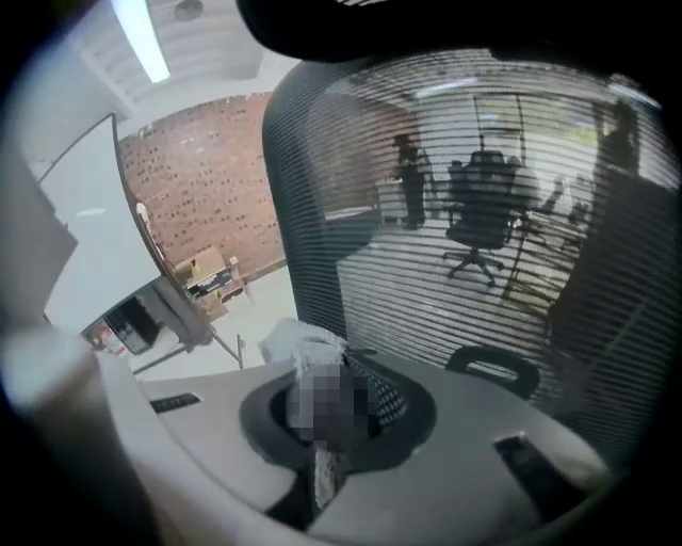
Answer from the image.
the surface at <296, 261> depth from viewpoint: 0.5 feet
depth of the surface at <312, 318>: 0.6 feet
the surface at <255, 208> behind the surface at <307, 276> (depth): 5.8 feet
camera-to-surface at <253, 209> distance: 6.3 feet
range to the surface at <266, 267>: 7.5 feet
